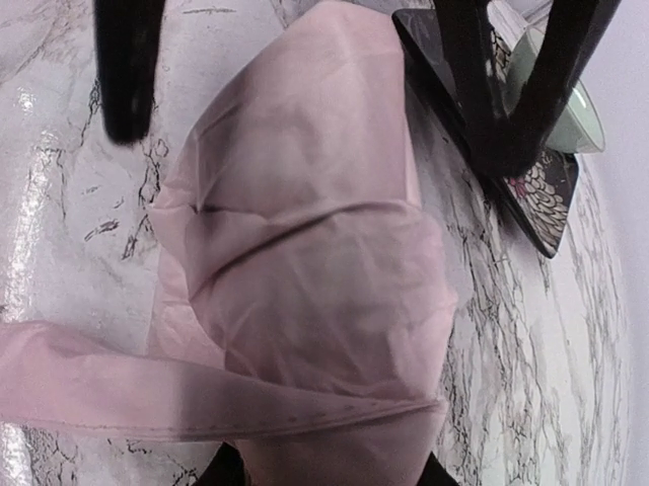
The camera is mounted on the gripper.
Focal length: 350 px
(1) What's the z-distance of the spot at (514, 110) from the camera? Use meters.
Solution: Maybe 0.070 m.
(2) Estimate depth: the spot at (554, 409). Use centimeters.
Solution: I'd estimate 20.3 cm.
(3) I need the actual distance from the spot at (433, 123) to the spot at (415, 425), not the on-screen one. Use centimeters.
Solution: It's about 20.1 cm.
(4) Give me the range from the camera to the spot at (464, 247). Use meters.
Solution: Roughly 0.188 m.
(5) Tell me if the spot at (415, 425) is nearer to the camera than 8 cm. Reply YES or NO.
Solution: YES
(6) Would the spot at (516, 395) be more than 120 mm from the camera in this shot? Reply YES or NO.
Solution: YES
